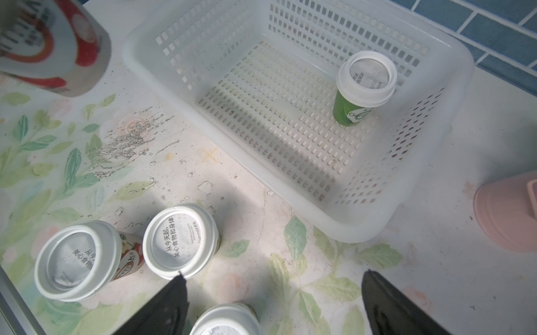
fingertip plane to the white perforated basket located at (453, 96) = 5.9 in.
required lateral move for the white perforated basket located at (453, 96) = Right.
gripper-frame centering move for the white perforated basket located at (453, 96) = Right by 7.5 in and up by 2.6 in.
